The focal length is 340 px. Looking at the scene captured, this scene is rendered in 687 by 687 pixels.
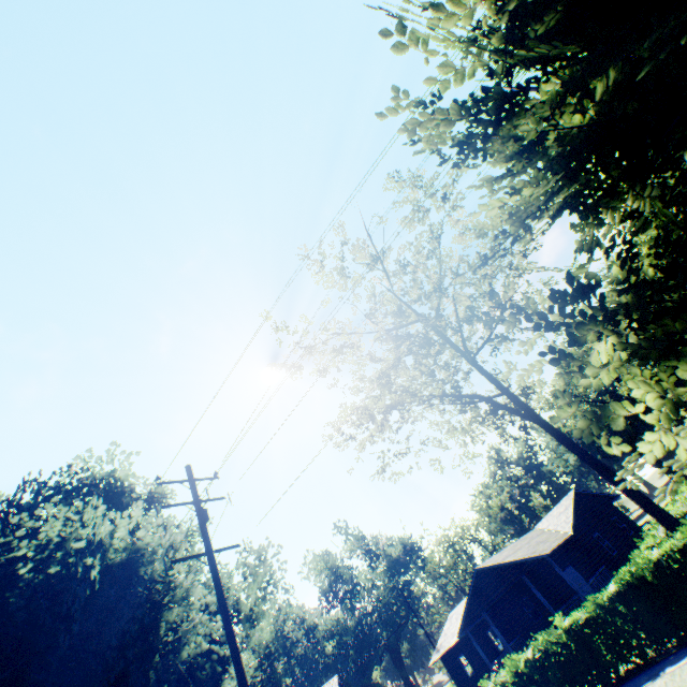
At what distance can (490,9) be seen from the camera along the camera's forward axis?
2107 mm

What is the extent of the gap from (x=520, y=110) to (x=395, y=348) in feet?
55.8

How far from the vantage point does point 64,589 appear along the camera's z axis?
15148mm

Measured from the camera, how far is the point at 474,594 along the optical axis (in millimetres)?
26516

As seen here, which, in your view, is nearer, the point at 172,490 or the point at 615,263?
the point at 615,263

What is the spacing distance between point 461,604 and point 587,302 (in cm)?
4662

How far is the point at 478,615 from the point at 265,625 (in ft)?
220

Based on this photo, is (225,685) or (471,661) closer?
(225,685)

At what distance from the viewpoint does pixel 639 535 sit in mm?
29516

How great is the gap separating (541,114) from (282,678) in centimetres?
10340

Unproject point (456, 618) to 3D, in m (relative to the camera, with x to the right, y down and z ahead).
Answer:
(11.67, 28.38, 35.41)

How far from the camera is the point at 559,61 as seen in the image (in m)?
2.19

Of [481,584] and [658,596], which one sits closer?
[658,596]

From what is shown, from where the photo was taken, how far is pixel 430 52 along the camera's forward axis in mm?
2289

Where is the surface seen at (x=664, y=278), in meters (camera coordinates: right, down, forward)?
(1.54, -0.31, 1.65)

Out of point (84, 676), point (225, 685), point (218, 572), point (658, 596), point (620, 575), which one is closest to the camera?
point (218, 572)

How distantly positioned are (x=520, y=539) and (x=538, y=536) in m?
2.11

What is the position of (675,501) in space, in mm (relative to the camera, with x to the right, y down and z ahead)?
(19510, 9298, 20172)

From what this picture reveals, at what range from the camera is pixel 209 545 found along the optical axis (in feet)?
32.4

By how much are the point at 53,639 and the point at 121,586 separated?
3.01 meters

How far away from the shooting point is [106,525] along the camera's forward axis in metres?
14.4

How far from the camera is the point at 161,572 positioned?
17.7m

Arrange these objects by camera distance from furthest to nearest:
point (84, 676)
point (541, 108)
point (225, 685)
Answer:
point (225, 685) > point (84, 676) > point (541, 108)
